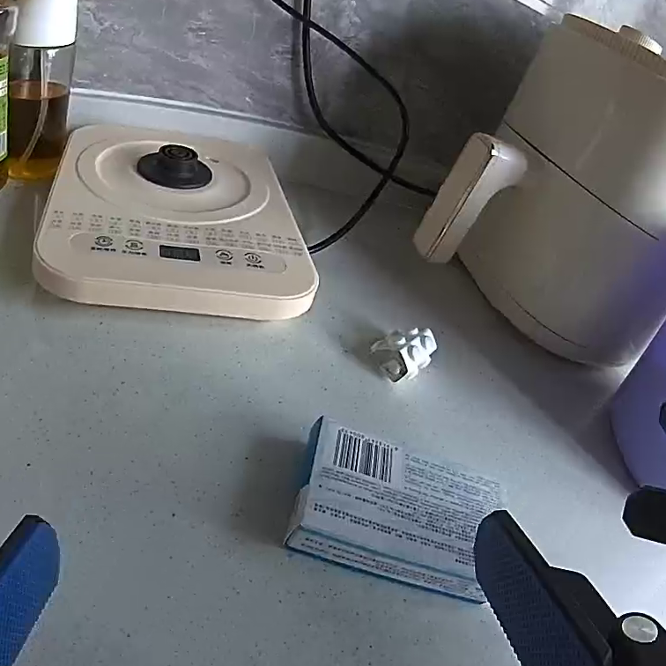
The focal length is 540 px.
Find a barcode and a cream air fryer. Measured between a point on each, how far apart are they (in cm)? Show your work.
Barcode: pixel (364, 455), depth ≈ 24.6 cm
Cream air fryer: pixel (574, 212), depth ≈ 33.6 cm
Gap across the image ≈ 23.7 cm
Depth gap = 33.6 − 24.6 = 9.0 cm
Total distance = √(gap across the image² + depth gap²) = √(23.7² + 9.0²) = 25.4 cm
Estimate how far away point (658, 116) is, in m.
0.26
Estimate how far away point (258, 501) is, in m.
0.24
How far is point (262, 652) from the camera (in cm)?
19.0
